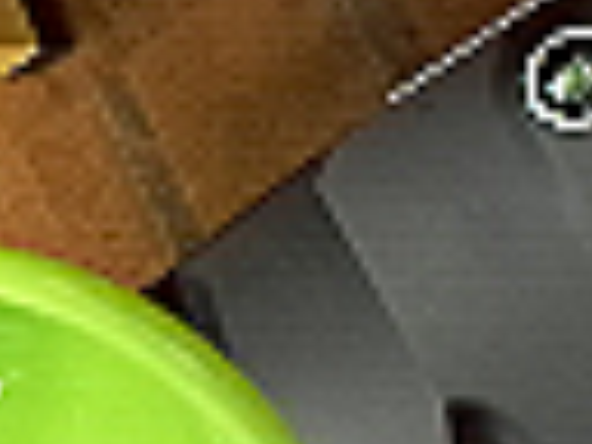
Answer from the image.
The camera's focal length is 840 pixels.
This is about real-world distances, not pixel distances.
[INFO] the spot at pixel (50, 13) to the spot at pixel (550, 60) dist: 0.706 m
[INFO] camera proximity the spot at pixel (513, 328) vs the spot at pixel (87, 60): the spot at pixel (513, 328)
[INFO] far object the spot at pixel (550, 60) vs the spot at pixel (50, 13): the spot at pixel (50, 13)
